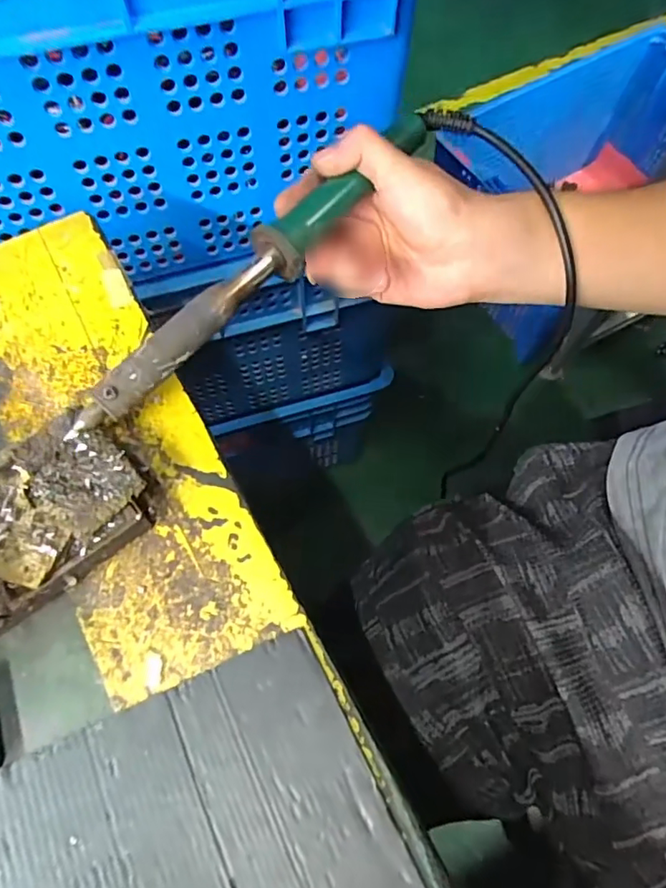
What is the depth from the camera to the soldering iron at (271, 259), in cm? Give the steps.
Opposite edges: (100, 425), (417, 115)
Physical size across the view ≈ 23.9 cm
Size in the image = √((417 - 100)² + (425 - 115)²) = 443 px
Focal length ≈ 560 px
Depth = focal length · physical size / size in the image = 560 · 23.9 / 443 = 30.2 cm
